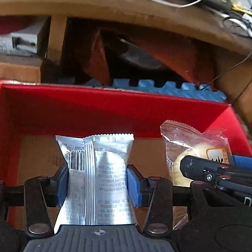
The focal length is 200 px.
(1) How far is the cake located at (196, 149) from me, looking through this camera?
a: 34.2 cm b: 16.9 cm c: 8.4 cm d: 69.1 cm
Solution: b
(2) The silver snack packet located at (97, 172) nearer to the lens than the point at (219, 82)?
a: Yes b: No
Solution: a
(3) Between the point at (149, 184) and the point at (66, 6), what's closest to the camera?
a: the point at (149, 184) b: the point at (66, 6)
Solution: a
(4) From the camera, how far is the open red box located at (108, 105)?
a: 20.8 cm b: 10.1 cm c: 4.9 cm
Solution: a
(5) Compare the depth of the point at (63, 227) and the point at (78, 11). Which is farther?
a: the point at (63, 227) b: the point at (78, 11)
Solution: b
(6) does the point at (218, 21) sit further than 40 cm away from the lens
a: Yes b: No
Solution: b
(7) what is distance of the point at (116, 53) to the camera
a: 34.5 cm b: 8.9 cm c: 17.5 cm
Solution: a
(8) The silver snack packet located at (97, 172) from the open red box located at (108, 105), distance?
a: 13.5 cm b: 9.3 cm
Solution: b
